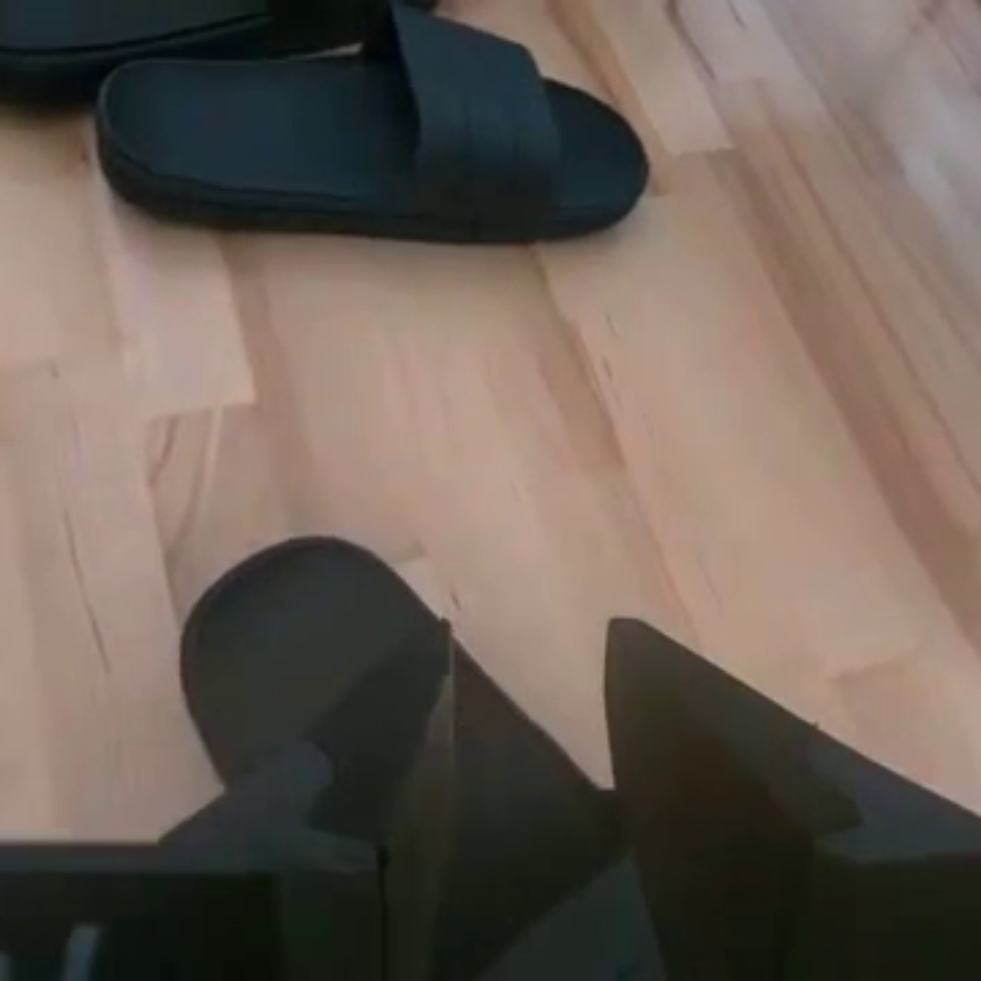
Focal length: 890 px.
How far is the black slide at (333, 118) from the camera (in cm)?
39.1
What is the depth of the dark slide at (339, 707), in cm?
26.9
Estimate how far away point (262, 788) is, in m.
0.064
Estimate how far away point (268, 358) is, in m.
0.363
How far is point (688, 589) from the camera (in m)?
0.351
